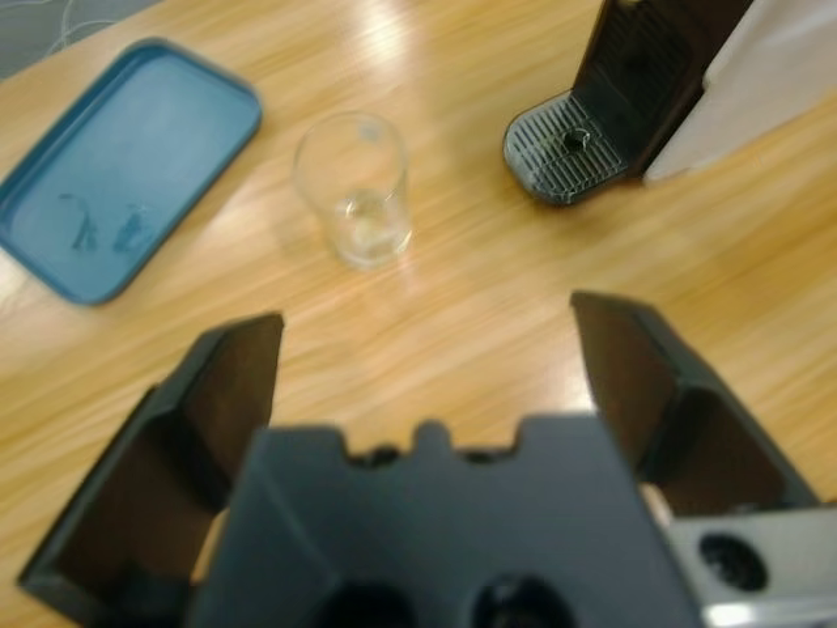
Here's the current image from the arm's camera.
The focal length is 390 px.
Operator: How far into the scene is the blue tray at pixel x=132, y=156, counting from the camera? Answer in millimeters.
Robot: 345 mm.
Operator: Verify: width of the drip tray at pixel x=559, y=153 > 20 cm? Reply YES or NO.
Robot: NO.
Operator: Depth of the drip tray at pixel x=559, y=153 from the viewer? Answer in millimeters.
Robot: 300 mm.
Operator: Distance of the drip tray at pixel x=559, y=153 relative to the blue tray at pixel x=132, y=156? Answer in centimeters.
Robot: 37.0 cm.
